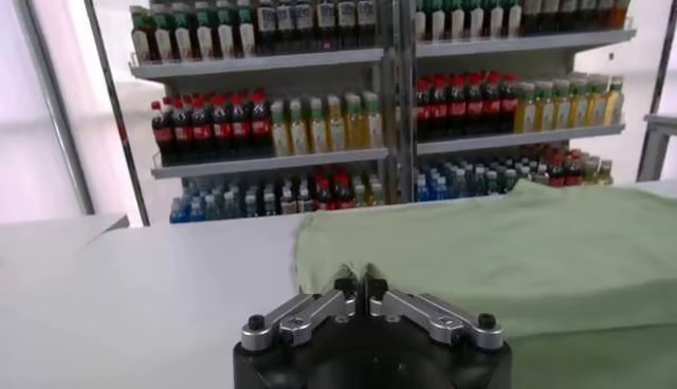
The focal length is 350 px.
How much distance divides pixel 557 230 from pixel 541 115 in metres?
1.096

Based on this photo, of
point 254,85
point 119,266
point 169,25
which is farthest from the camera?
point 254,85

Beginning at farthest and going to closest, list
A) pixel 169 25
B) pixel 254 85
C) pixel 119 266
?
pixel 254 85 > pixel 169 25 > pixel 119 266

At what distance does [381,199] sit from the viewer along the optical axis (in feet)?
4.551

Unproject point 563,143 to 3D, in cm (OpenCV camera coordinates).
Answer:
(107.8, -26.8, 167.7)

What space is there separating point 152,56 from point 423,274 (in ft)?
3.987

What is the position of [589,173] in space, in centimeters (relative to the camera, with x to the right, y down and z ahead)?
(101.9, -10.0, 141.5)

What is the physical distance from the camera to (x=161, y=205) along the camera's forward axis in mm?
1668

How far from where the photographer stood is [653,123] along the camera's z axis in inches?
47.78

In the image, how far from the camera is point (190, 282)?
0.390 metres

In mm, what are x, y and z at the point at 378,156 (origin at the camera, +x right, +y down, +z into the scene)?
(139, -157, 1329)

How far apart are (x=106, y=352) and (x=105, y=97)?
5.987 feet

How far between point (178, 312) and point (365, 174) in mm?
1223

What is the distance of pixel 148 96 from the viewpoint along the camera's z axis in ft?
5.073

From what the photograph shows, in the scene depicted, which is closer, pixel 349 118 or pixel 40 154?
pixel 349 118

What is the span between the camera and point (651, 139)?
1.230 m

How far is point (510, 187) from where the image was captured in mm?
1423

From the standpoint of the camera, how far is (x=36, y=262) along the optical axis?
458 millimetres

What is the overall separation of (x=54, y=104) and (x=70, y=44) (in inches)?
11.43

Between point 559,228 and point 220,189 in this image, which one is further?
point 220,189

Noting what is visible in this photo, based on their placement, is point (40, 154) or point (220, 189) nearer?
point (220, 189)

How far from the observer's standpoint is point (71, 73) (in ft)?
5.458

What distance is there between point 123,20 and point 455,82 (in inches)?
55.51
